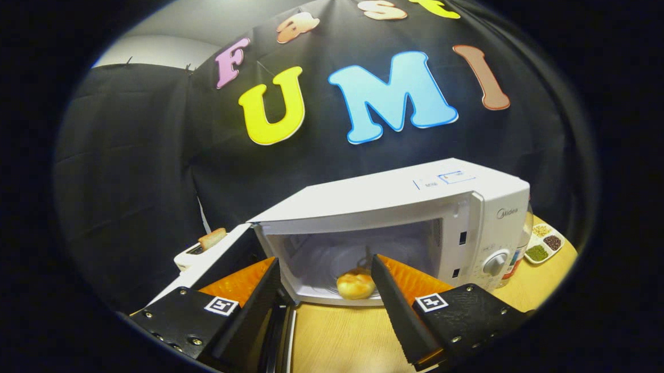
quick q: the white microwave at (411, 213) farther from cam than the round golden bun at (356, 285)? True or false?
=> False.
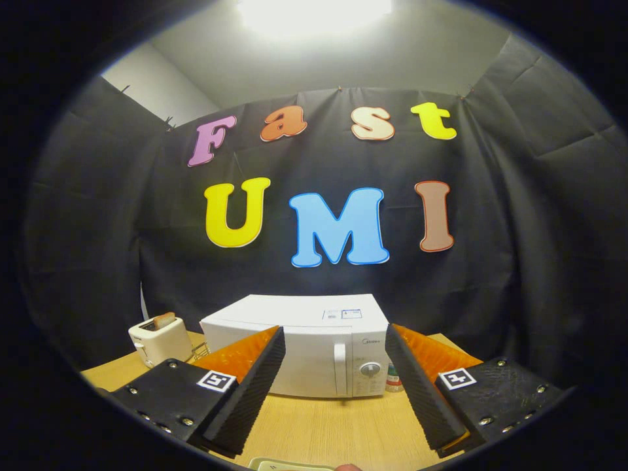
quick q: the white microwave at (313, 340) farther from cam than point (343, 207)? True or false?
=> False.
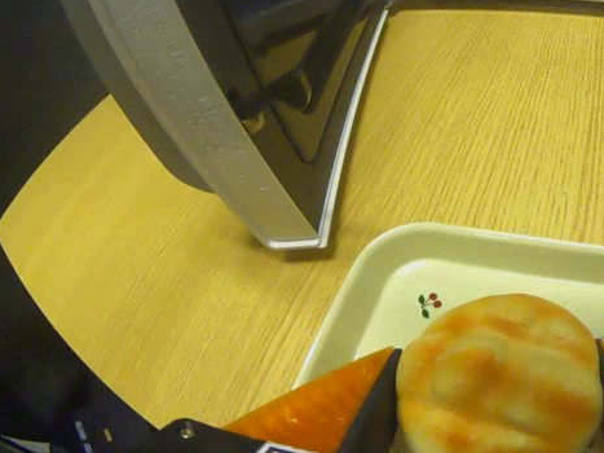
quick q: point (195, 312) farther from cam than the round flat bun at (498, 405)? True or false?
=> True.
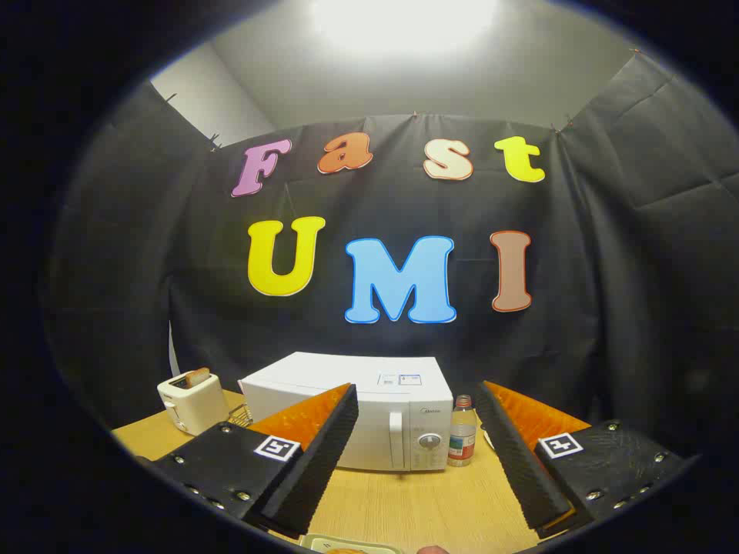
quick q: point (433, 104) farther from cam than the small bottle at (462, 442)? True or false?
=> True.
